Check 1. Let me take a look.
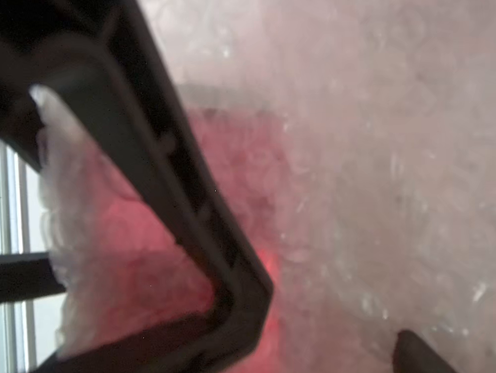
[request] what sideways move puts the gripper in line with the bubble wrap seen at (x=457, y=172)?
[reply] 0.059 meters right
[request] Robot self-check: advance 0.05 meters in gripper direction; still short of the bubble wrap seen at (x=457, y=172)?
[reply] No
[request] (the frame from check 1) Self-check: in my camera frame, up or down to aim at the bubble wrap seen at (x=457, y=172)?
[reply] Up
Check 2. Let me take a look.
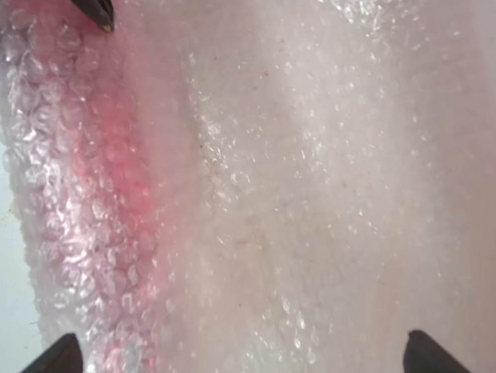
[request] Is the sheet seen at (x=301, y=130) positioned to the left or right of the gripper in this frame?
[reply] Right
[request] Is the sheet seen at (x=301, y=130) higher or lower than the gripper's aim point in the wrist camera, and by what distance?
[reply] 0.015 meters up
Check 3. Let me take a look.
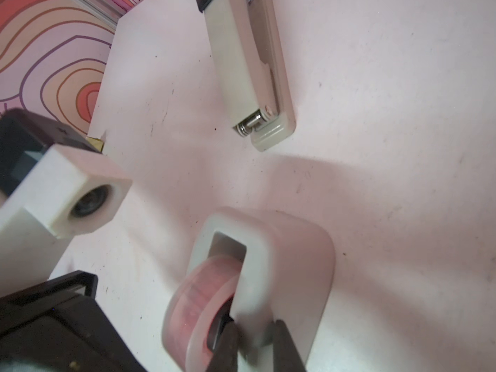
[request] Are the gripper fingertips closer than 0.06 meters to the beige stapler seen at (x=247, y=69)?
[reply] No
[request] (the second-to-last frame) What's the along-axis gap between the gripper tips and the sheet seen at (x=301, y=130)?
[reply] Approx. 0.120 meters
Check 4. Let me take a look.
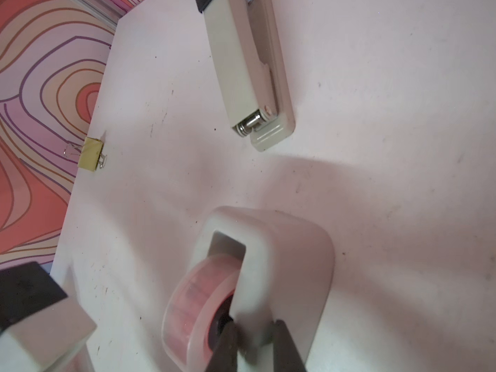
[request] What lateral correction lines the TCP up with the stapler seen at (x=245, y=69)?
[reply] 0.010 meters left
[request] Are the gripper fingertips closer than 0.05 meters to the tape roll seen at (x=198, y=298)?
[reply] Yes
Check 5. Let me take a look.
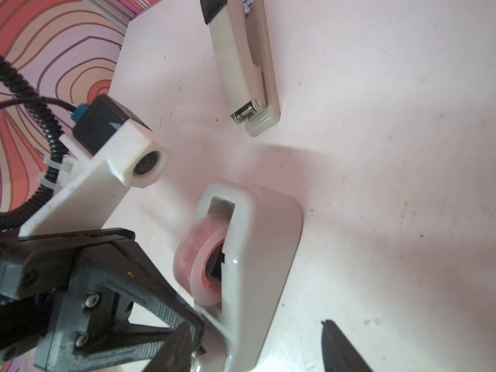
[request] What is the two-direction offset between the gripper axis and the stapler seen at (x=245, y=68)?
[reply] 0.013 meters left, 0.091 meters up
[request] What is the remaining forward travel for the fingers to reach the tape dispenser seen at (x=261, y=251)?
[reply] Approx. 0.054 meters
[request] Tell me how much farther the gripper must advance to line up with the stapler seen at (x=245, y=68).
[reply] Approx. 0.144 meters
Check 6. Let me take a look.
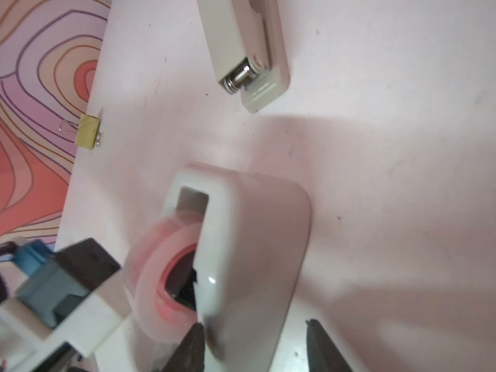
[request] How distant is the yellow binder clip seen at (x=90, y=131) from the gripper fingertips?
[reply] Approx. 0.448 meters
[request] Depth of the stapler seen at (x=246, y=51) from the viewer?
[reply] Approx. 0.121 meters
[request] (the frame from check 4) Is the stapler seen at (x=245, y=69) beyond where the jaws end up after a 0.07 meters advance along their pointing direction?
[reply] Yes
